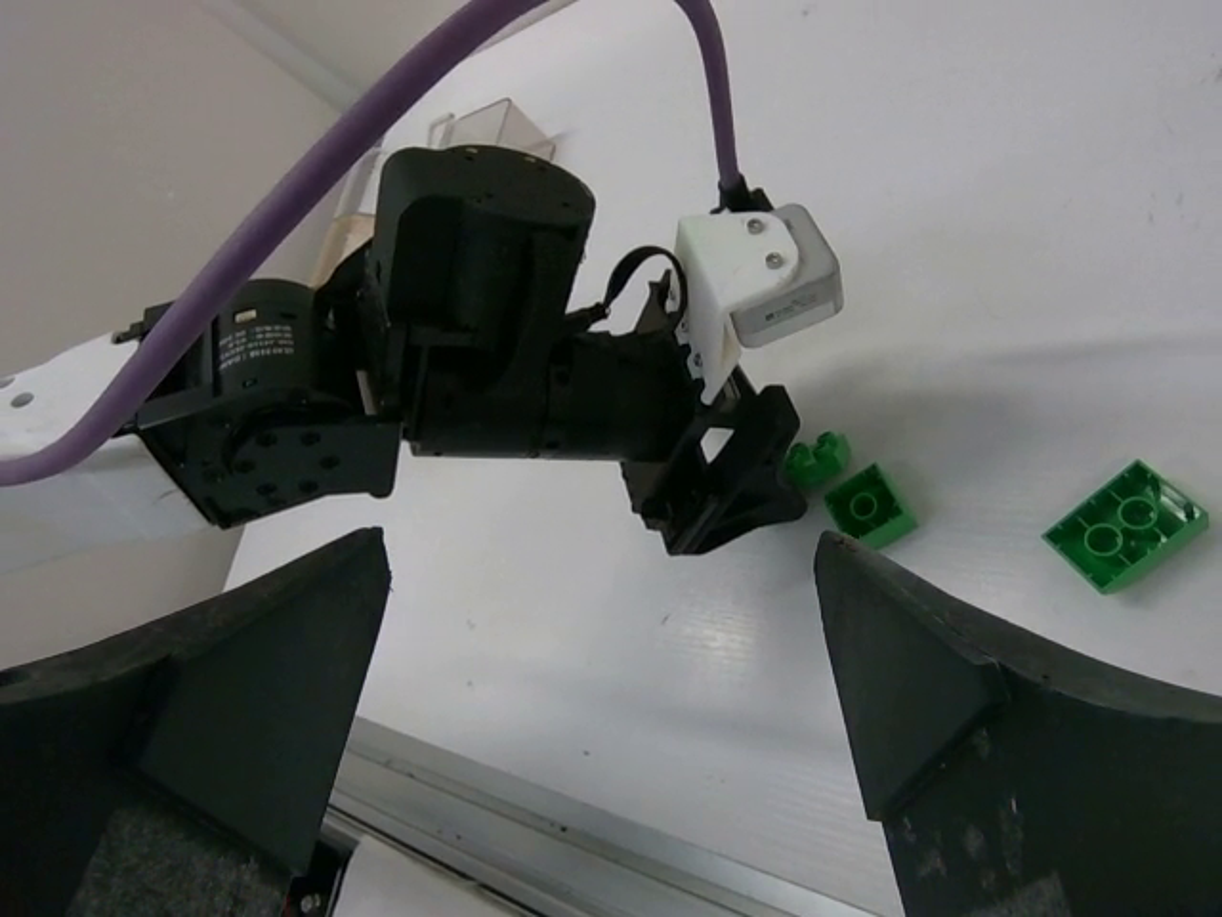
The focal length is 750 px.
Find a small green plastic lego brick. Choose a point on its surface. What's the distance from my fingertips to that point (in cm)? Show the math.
Where the fingertips would meet: at (598, 549), depth ≈ 14.9 cm
Small green plastic lego brick: at (1135, 520), depth ≈ 29.4 cm
Forward = object depth − fingertip depth = 29.4 − 14.9 = 14.5 cm
Right of the fingertips ≈ 20.7 cm
Down from the fingertips ≈ 0.8 cm
Straight-line distance = √(forward² + right² + down²) = √(14.5² + 20.7² + 0.8²) = 25.3 cm
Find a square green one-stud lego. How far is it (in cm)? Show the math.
Position in the image: (867, 507)
Edges: (847, 479), (890, 543)
Span in the image = √((890 − 847)² + (543 − 479)²) = 77 px
Real span ≈ 3.7 cm
Distance = focal length × real span ÷ span in the image = 750 × 3.7 ÷ 77 = 36.0 cm
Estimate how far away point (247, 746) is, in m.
0.10
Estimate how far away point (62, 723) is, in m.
0.07
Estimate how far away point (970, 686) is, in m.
0.08
